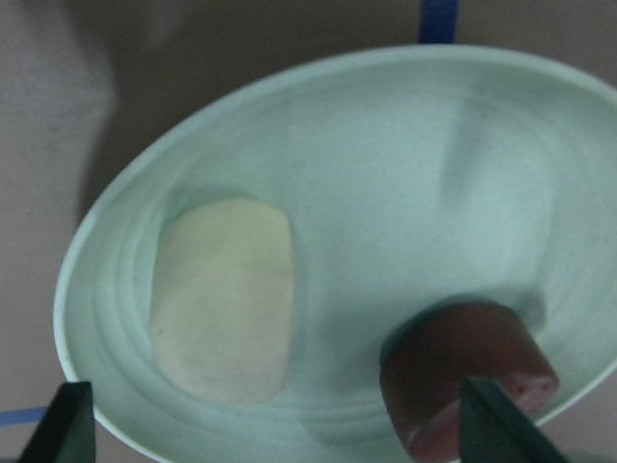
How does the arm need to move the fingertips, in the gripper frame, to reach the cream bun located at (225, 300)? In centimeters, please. 1.3 centimetres to the left, 2.3 centimetres up, 0.9 centimetres forward.
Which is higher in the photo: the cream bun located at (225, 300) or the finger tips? The cream bun located at (225, 300).
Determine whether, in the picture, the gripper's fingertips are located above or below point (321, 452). Above.
